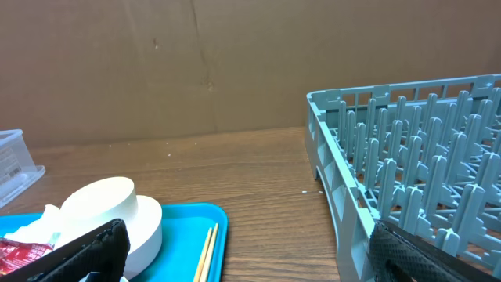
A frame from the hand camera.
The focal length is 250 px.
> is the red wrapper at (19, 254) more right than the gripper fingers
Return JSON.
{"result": false}
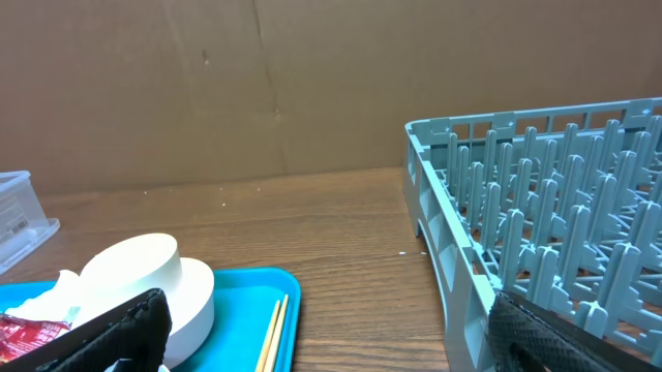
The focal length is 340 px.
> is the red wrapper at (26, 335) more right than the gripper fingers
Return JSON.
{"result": false}
